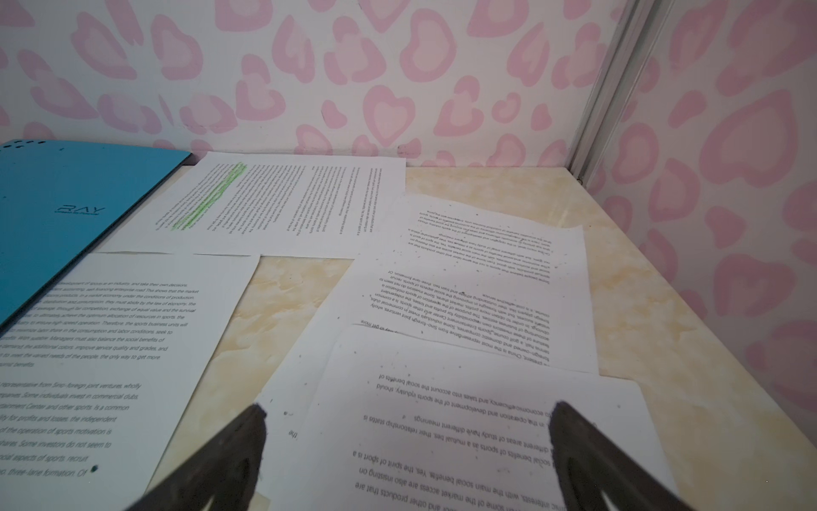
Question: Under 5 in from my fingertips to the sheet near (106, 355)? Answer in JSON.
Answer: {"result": false}

